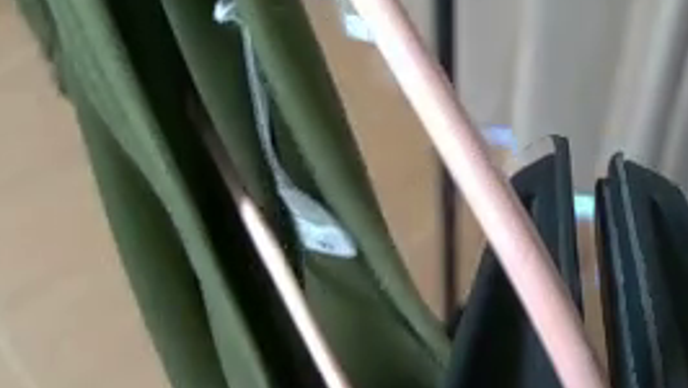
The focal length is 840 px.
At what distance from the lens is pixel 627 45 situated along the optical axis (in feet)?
3.046

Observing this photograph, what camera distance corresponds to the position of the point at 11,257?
1.399 meters

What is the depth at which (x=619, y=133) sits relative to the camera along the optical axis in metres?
1.038

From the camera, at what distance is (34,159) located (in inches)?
59.27

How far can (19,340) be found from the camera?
1310 mm
